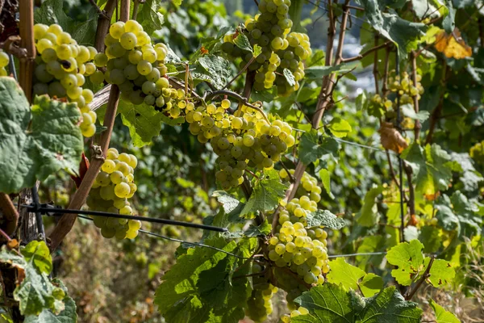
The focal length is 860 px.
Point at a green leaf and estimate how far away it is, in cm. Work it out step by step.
Position in the image: (428, 167)
Edges: (414, 143), (442, 190)
Apparent size = sqrt((442 - 414)^2 + (190 - 143)^2) = 55 px
Physical size: about 10.1 cm
Depth = focal length * physical size / apparent size = 860 * 10.1 / 55 = 157.9 cm
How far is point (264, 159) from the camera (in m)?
1.02
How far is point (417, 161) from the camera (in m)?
1.58
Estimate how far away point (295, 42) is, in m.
1.12
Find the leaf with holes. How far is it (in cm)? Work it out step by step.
Position in the image: (264, 193)
Edges: (245, 216), (278, 173)
Apparent size = sqrt((278 - 245)^2 + (216 - 173)^2) = 54 px
Physical size: about 6.8 cm
Depth = focal length * physical size / apparent size = 860 * 6.8 / 54 = 108.3 cm
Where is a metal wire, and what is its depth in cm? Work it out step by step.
Position in the image: (100, 213)
Edges: (21, 205), (227, 229)
Apparent size = sqrt((227 - 21)^2 + (229 - 205)^2) = 207 px
Physical size: about 20.4 cm
Depth = focal length * physical size / apparent size = 860 * 20.4 / 207 = 84.8 cm
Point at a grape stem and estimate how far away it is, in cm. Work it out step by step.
Position in the image: (236, 97)
Edges: (206, 92), (268, 119)
Apparent size = sqrt((268 - 206)^2 + (119 - 92)^2) = 68 px
Physical size: about 8.1 cm
Depth = focal length * physical size / apparent size = 860 * 8.1 / 68 = 102.4 cm
